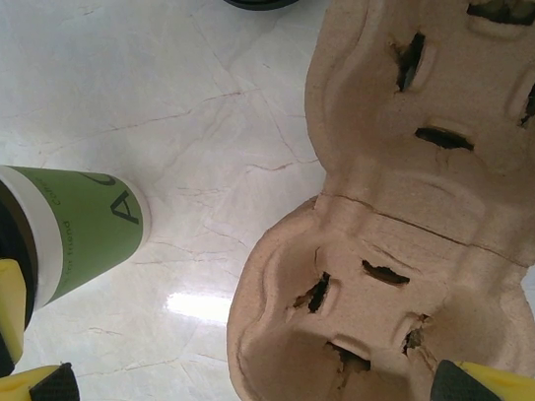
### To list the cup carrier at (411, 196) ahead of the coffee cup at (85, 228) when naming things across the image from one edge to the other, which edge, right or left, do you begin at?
Right.

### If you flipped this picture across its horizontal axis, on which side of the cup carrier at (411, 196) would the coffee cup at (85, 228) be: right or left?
Left.

